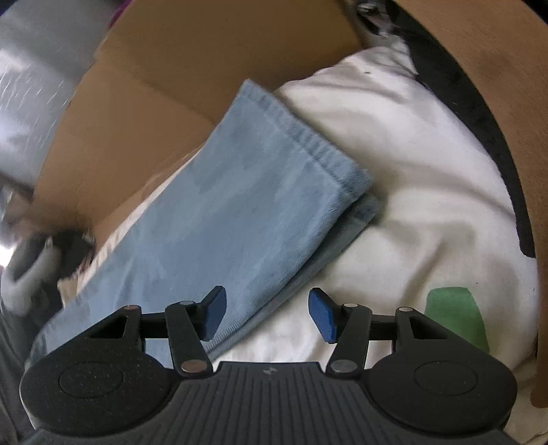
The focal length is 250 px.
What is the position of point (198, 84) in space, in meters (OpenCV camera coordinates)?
(-0.086, -0.179, 0.261)

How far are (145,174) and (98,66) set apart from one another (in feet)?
0.790

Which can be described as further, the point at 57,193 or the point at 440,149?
the point at 57,193

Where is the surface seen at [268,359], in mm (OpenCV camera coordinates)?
(-1, 88, 160)

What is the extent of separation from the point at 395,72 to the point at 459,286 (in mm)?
177

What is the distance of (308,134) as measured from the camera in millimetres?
187

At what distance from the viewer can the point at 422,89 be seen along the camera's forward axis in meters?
0.145

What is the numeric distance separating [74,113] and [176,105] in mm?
182

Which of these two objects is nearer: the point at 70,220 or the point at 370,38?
the point at 370,38

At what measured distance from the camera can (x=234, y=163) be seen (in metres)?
0.250

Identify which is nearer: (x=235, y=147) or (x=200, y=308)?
(x=200, y=308)

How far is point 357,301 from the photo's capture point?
0.141m

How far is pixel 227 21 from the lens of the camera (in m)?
0.184

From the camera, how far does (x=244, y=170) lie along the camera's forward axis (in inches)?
9.31

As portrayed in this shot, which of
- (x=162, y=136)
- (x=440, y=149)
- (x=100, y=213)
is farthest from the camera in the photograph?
(x=100, y=213)

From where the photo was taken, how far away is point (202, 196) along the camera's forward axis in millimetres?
261

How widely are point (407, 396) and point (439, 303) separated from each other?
8.7 centimetres

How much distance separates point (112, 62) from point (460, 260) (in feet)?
1.206

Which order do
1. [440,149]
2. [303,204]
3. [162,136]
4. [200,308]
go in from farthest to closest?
[162,136]
[303,204]
[440,149]
[200,308]

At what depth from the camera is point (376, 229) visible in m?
0.147

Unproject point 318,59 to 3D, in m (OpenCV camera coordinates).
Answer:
(0.055, -0.198, 0.238)

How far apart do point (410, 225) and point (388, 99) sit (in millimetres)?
105

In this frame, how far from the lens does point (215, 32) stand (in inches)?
7.63
